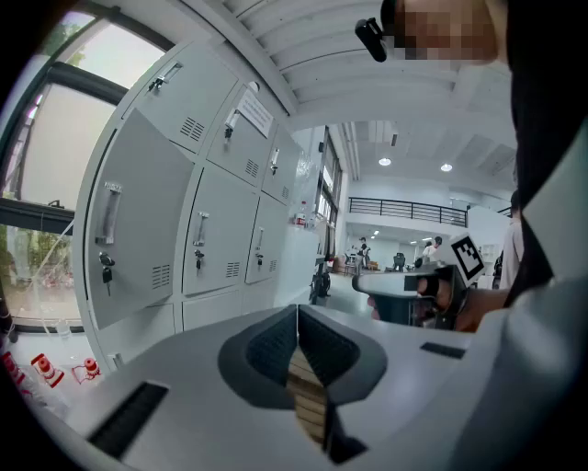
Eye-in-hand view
Query: Could you check if the surface at [264, 246] is closer to the camera than 500 millimeters? Reply YES or NO.
Result: NO.
Query: Could you check if the surface at [264, 169] is closer to the camera than 890 millimeters? Reply YES or NO.
Result: YES.
Query: Could you check if the surface at [299, 212] is closer to the camera than 600 millimeters? Reply YES or NO.
Result: NO.
Query: Could you check if the surface at [378, 275] is closer to the camera than 89 millimeters? Reply YES or NO.
Result: NO.
Query: Could you check if the surface at [178, 151] is closer to the camera than 100 millimeters? Reply YES or NO.
Result: NO.
Query: Could you check if the surface at [294, 280] is closer to the camera than 2000 millimeters? Reply YES or NO.
Result: YES.
Query: In this picture, how far from the camera is the surface at [259, 239]? No need to be exact.
Result: 681 millimeters.
